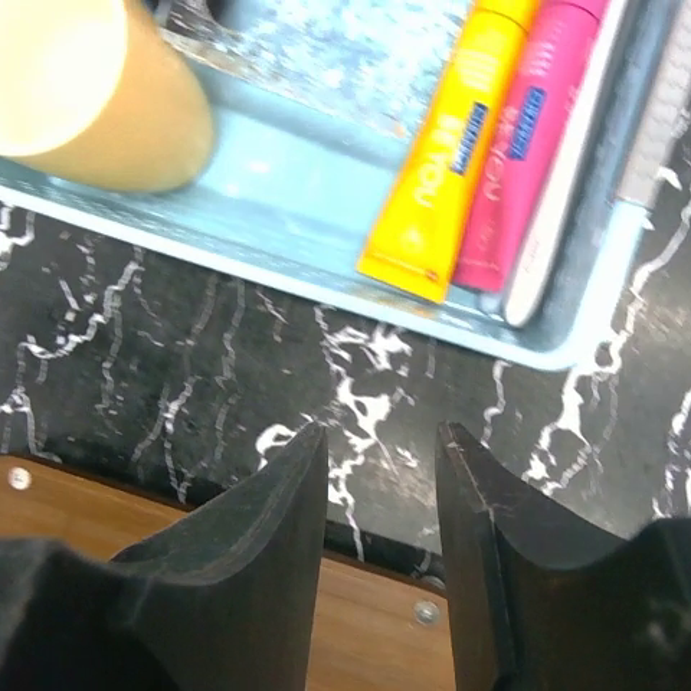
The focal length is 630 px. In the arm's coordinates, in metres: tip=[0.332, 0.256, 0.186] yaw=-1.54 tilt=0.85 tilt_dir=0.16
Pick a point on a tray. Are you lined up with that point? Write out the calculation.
Tray: at (272, 219)
Going straight down, the gripper lands at: (430, 377)
Offset right in the picture ≈ -0.080 m
Offset up in the picture ≈ 0.080 m
Picture right, in the arm's axes = (cos(yaw), sin(yaw)) = (cos(-1.54), sin(-1.54)) = (0.031, -1.000)
Picture up, in the arm's axes = (-sin(yaw), cos(yaw)) = (1.000, 0.031)
Move = offset right * picture right + offset up * picture up = -0.080 * (0.031, -1.000) + 0.080 * (1.000, 0.031) = (0.078, 0.082) m
Target = tip + move = (0.332, 0.256) + (0.078, 0.082) = (0.410, 0.338) m
Distance to move = sqrt(0.078^2 + 0.082^2) = 0.113 m
Lined up (within 0.02 m)? 0.113 >= 0.02, so no
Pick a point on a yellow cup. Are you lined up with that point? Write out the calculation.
Yellow cup: at (59, 85)
Going straight down, the gripper lands at: (430, 377)
Offset right in the picture ≈ -0.124 m
Offset up in the picture ≈ 0.112 m
Picture right, in the arm's axes = (cos(yaw), sin(yaw)) = (cos(-1.54), sin(-1.54)) = (0.031, -1.000)
Picture up, in the arm's axes = (-sin(yaw), cos(yaw)) = (1.000, 0.031)
Move = offset right * picture right + offset up * picture up = -0.124 * (0.031, -1.000) + 0.112 * (1.000, 0.031) = (0.108, 0.127) m
Target = tip + move = (0.332, 0.256) + (0.108, 0.127) = (0.440, 0.383) m
Distance to move = sqrt(0.108^2 + 0.127^2) = 0.167 m
Lined up (within 0.02 m)? 0.167 >= 0.02, so no
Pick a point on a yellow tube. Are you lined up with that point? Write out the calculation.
Yellow tube: at (412, 248)
Going straight down, the gripper lands at: (430, 377)
Offset right in the picture ≈ -0.007 m
Offset up in the picture ≈ 0.062 m
Picture right, in the arm's axes = (cos(yaw), sin(yaw)) = (cos(-1.54), sin(-1.54)) = (0.031, -1.000)
Picture up, in the arm's axes = (-sin(yaw), cos(yaw)) = (1.000, 0.031)
Move = offset right * picture right + offset up * picture up = -0.007 * (0.031, -1.000) + 0.062 * (1.000, 0.031) = (0.062, 0.009) m
Target = tip + move = (0.332, 0.256) + (0.062, 0.009) = (0.394, 0.265) m
Distance to move = sqrt(0.062^2 + 0.009^2) = 0.063 m
Lined up (within 0.02 m)? 0.063 >= 0.02, so no
